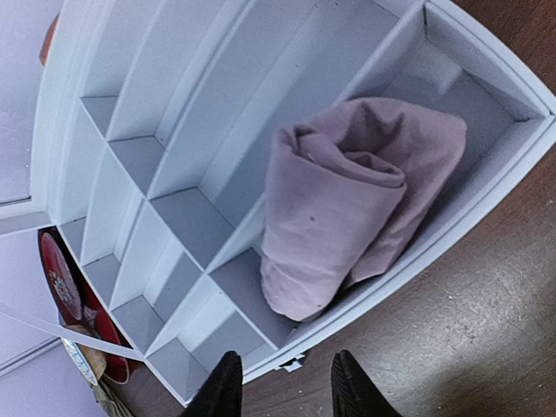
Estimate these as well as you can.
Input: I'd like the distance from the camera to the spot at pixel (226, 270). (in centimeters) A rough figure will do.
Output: Roughly 16 centimeters.
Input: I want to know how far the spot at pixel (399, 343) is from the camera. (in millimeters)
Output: Roughly 161 millimeters.
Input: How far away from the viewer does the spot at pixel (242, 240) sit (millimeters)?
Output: About 152 millimeters from the camera.
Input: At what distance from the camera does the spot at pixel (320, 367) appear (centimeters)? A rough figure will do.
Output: About 19 centimeters from the camera.
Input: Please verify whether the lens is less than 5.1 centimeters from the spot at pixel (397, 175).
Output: No.
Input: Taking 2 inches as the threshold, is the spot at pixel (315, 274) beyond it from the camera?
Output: Yes.
